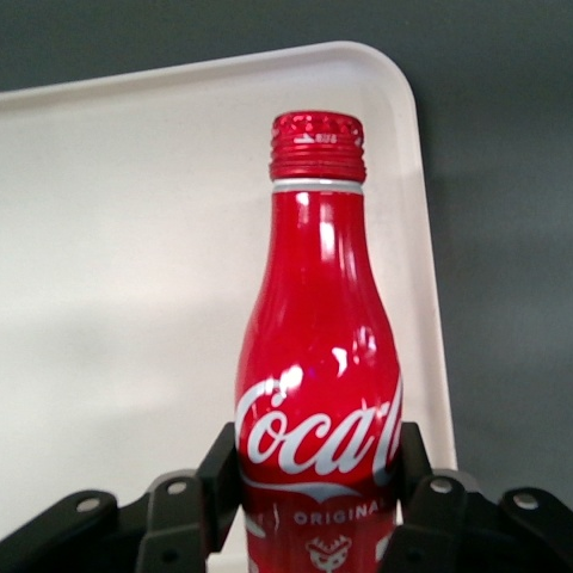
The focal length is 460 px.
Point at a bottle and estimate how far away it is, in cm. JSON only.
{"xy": [319, 390], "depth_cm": 11.7}
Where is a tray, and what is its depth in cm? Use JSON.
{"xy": [115, 193], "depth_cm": 23.2}
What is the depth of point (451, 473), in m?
0.114
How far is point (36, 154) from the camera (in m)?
0.231
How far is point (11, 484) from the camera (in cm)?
25.3
